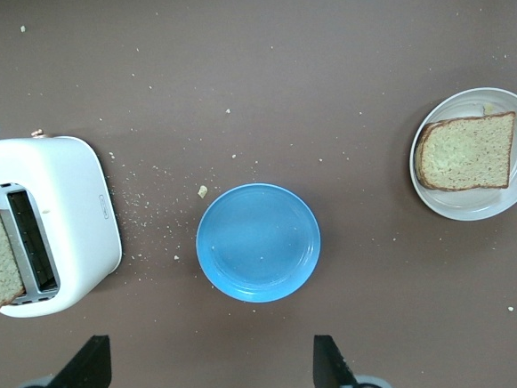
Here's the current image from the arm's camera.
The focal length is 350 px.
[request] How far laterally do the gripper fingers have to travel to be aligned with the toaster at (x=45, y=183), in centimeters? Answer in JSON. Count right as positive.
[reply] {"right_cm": -21.2}
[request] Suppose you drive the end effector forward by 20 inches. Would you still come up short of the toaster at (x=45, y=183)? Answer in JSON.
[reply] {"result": false}
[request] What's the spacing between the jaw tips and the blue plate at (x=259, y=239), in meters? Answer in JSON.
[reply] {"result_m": 0.403}
